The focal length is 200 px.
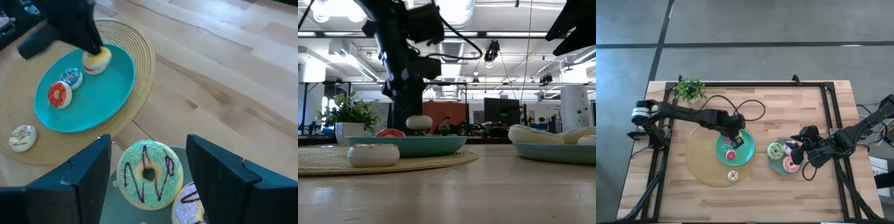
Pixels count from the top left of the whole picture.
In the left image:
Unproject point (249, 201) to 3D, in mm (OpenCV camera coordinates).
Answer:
(29, 26, 61)

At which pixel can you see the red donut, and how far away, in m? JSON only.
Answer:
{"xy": [58, 95], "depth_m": 0.349}

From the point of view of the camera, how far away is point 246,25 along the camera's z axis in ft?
1.26

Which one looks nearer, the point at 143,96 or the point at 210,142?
the point at 210,142

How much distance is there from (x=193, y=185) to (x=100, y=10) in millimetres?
489

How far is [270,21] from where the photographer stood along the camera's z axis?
37.8cm

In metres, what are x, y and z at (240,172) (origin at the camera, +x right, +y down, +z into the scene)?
(0.029, 0.019, 0.067)

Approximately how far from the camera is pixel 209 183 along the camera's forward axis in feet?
0.28

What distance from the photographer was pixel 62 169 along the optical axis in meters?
0.07

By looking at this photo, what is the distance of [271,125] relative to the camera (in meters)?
0.28

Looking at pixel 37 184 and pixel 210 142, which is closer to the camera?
pixel 37 184

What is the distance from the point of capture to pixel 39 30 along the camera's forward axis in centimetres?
28.2

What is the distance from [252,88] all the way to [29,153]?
383 mm

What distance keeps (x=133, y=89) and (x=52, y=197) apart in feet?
1.07

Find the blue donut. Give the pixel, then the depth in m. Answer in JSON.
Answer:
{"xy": [70, 77], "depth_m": 0.381}

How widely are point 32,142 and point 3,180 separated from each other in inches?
3.08

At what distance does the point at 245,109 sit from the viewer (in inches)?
11.89

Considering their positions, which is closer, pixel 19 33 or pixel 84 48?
pixel 84 48

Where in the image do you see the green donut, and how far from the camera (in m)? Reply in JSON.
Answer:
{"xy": [147, 173], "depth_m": 0.257}

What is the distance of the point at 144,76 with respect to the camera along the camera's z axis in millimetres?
373
